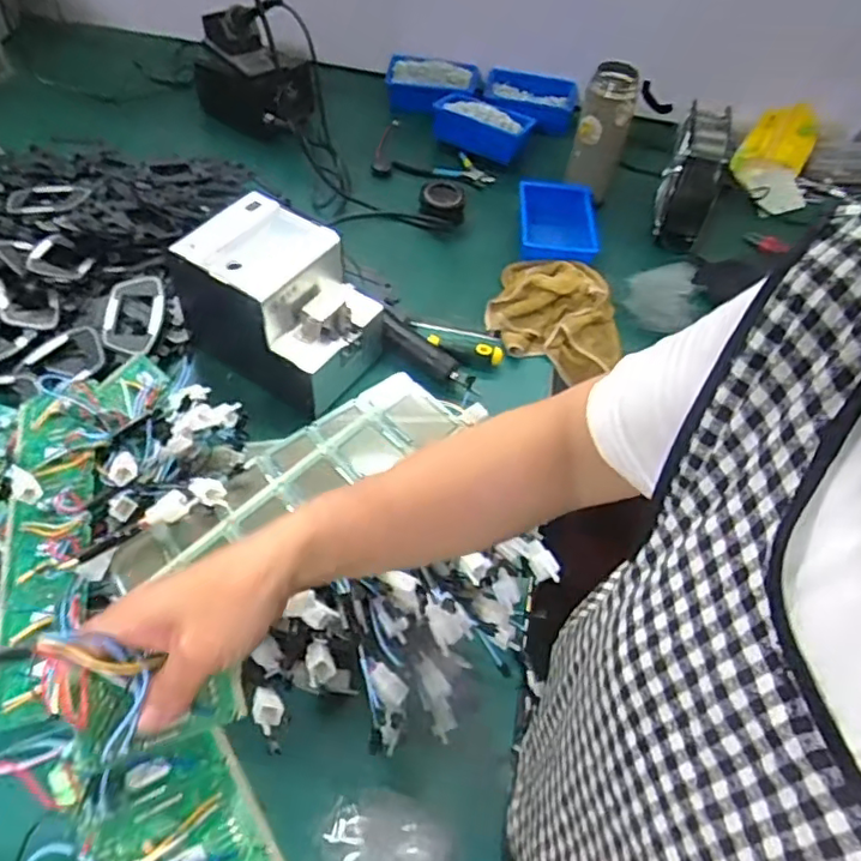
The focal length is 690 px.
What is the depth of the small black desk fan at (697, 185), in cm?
96.3
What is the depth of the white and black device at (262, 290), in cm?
72.7
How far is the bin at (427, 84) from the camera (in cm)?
113.9
